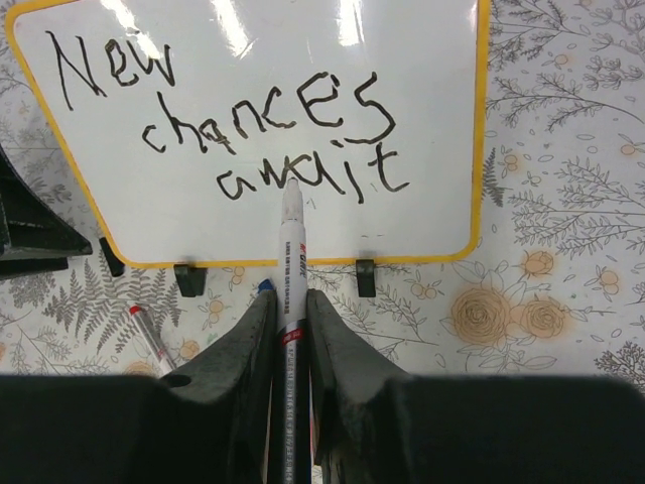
The distance between the lens and point (560, 216) is 33.1 cm.
The distance between the camera and point (186, 188) comes out to 32.3 cm.
Point (156, 67) has a depth from the camera of 27.4 cm.
The extra depth of point (30, 41) over point (279, 367) is 16.0 cm.
Point (329, 270) is at a depth of 36.0 cm.
As the crow flies, point (156, 67) to point (30, 41) is 9.0 cm.
Judging by eye, point (168, 211) is 33.8 cm from the camera.
